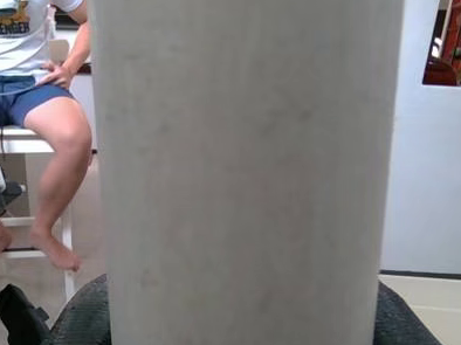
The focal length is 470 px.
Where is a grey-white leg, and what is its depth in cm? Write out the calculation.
Pixel: (245, 236)
Endpoints: (105, 236), (382, 236)
Span in the image = 382 - 105 = 277 px
Actual span: about 3.4 cm
Distance from the camera = focal length * actual span / span in the image = 470 * 3.4 / 277 = 5.8 cm
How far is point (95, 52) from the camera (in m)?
0.059
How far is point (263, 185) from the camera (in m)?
0.052
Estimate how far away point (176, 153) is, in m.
0.053
